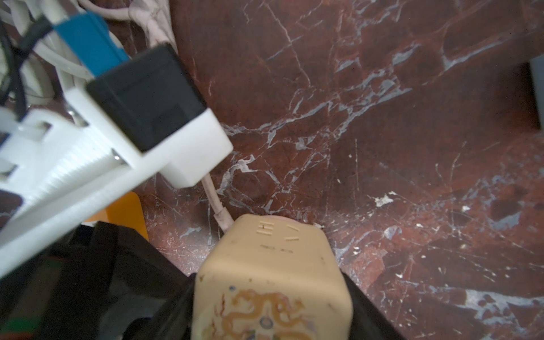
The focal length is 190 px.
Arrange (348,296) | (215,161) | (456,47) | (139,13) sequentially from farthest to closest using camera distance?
(139,13)
(456,47)
(215,161)
(348,296)

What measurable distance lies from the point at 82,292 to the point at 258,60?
0.150m

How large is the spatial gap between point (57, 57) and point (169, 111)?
0.394 ft

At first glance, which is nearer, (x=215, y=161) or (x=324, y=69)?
(x=215, y=161)

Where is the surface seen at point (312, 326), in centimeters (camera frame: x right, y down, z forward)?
(1.5, 4.6, 6.1)

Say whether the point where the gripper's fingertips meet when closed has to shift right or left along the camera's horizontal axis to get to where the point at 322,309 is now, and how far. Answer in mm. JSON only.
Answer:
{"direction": "right", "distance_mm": 17}

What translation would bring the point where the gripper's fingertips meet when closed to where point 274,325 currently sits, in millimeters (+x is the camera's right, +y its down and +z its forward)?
(2, -5, -34)

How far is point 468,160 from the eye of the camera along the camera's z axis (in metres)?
0.127

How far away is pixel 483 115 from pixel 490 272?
0.100 metres

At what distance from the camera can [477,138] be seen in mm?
125

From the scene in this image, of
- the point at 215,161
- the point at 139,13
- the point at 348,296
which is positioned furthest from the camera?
the point at 139,13

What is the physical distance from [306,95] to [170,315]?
13.7 cm

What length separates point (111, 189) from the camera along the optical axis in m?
0.064

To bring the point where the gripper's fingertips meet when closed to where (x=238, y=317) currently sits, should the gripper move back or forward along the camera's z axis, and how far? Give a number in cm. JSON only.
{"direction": "back", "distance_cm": 3.4}

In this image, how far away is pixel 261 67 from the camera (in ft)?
0.468

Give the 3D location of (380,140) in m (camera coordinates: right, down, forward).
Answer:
(0.081, -0.020, 0.134)

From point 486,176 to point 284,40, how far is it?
0.530 feet

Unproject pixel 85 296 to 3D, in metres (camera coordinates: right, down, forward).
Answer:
(-0.060, 0.039, 0.064)

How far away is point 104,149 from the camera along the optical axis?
0.230 feet

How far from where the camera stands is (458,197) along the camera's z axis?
0.130m

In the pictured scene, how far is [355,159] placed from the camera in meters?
0.139

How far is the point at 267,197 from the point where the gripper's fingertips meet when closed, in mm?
65

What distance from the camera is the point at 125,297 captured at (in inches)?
2.90

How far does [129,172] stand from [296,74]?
12.1 cm

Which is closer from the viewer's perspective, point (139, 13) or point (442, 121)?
point (442, 121)

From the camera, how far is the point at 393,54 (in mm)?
128
